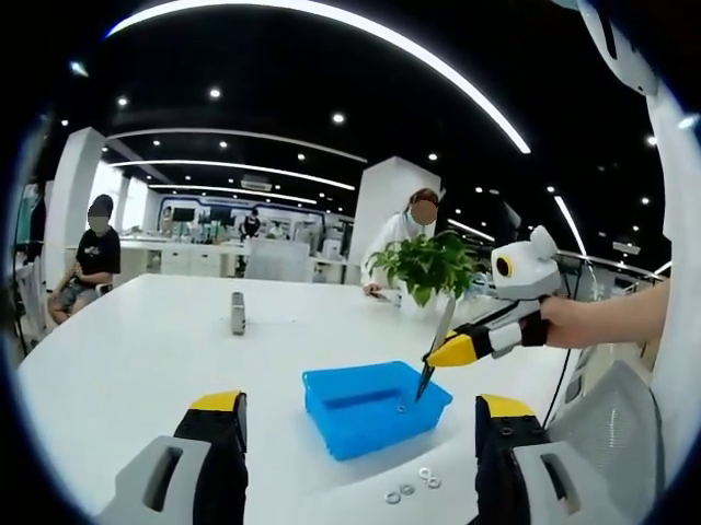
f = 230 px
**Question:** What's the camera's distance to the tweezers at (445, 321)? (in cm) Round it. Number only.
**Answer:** 22

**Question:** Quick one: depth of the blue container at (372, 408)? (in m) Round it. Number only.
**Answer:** 0.30

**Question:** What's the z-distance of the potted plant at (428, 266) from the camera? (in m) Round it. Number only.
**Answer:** 0.71

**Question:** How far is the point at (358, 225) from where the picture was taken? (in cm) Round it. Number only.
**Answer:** 366

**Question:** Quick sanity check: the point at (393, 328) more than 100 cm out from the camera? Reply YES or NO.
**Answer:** NO

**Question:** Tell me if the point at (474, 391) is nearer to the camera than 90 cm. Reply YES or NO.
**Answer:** YES

